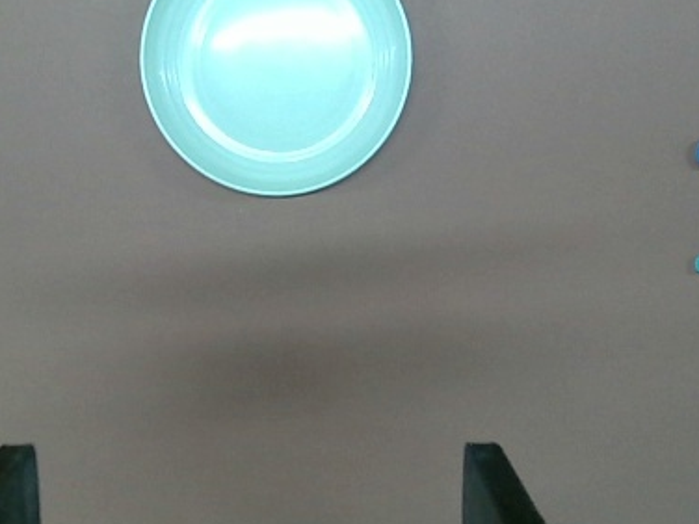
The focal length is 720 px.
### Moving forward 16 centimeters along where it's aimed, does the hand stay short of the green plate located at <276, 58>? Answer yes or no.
yes

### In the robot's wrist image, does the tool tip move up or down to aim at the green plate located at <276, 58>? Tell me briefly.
Should be up.

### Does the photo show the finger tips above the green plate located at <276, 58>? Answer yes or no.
No.

